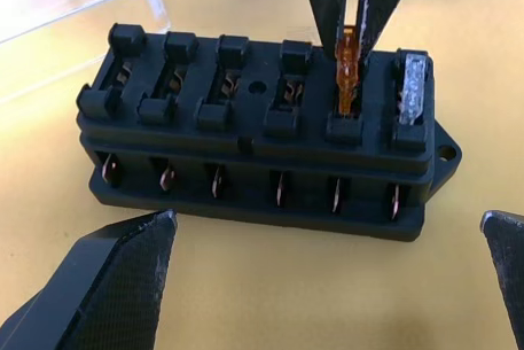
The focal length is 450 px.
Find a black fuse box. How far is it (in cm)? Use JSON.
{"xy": [224, 127], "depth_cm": 11.0}
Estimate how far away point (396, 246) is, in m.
0.124
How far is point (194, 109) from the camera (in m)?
0.114
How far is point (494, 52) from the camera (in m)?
0.159
